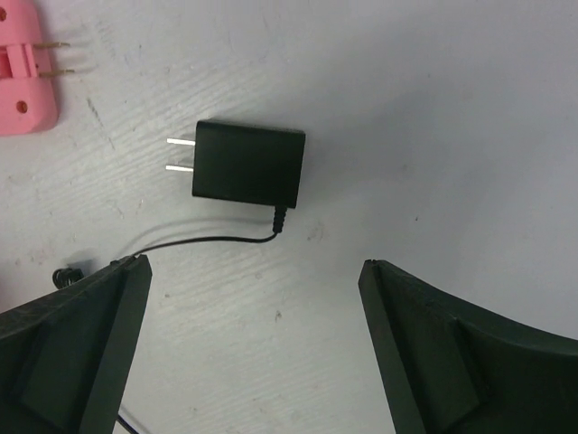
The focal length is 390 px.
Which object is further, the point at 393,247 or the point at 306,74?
the point at 393,247

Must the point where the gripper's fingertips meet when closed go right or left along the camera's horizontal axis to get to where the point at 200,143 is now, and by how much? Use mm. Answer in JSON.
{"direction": "left", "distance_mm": 27}

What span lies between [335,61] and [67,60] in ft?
0.426

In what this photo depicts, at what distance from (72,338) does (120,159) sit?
0.130 metres

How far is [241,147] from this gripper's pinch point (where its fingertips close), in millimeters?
58

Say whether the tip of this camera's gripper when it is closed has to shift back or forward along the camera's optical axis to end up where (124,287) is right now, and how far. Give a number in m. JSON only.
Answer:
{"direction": "back", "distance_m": 0.028}

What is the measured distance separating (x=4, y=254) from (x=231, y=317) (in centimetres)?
13.4

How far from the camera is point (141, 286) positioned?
14.0 cm

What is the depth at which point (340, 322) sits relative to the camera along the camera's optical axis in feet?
0.733

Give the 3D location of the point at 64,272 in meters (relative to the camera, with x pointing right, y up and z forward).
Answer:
(-0.123, -0.031, 0.207)

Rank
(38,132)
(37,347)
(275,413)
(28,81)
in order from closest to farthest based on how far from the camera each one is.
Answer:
1. (37,347)
2. (28,81)
3. (38,132)
4. (275,413)

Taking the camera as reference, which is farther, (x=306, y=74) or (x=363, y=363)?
(x=363, y=363)

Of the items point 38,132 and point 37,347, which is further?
point 38,132

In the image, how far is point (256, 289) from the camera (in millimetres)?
217

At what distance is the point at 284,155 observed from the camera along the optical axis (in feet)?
0.591

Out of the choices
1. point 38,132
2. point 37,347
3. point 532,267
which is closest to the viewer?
point 37,347

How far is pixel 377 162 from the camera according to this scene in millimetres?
199

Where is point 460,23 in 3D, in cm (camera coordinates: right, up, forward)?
(7.8, 8.8, 18.3)

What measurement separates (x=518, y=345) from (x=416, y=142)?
143 mm

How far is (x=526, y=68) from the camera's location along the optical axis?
0.189 meters

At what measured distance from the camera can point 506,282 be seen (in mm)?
219

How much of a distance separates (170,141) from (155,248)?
58 mm

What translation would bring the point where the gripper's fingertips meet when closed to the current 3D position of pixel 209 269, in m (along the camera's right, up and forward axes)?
(-0.031, -0.011, 0.065)

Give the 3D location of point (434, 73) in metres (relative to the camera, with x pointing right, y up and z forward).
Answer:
(0.068, 0.068, 0.189)

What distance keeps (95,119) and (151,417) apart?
0.600 feet

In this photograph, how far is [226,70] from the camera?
0.611ft

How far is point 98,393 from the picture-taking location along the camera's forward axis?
0.102 meters
